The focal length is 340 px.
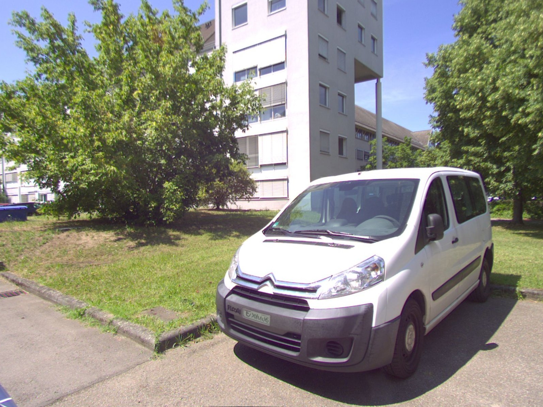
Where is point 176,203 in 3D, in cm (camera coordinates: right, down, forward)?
(-277, 0, 972)

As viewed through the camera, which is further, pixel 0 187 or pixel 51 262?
pixel 0 187

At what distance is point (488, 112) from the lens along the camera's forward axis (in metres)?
11.5

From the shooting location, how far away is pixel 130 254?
774 cm

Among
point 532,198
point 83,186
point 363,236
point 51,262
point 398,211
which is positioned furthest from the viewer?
point 532,198

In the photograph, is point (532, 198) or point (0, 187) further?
point (0, 187)

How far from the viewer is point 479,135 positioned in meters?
16.0

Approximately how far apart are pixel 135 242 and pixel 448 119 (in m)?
17.0

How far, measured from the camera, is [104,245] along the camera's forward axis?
27.2ft

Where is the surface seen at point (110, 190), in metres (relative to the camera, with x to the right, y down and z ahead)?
(-5.43, -0.43, 11.03)

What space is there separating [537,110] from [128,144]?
39.2 feet

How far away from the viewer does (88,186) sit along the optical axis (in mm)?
9460

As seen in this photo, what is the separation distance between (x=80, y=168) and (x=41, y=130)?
1.92m

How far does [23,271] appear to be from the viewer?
6.91 meters

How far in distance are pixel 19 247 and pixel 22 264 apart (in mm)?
994

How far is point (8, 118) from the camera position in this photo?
33.3 feet

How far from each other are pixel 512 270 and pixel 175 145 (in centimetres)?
824

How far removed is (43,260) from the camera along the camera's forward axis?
754cm

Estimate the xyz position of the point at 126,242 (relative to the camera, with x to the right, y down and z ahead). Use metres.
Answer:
(-3.76, 0.98, 8.53)

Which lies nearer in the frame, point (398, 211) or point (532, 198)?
point (398, 211)

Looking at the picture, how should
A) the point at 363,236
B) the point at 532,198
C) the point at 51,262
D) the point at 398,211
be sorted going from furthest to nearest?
the point at 532,198 > the point at 51,262 > the point at 398,211 > the point at 363,236

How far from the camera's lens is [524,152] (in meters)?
12.9

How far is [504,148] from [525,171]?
4.29 ft
